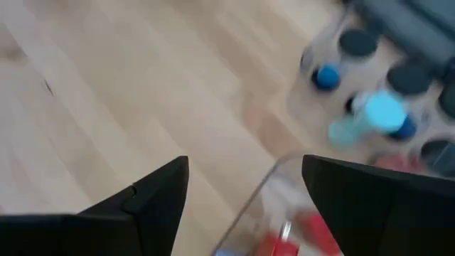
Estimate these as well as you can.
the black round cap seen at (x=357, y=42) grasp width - 0.045 m.
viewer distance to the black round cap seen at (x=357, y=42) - 0.275 m.
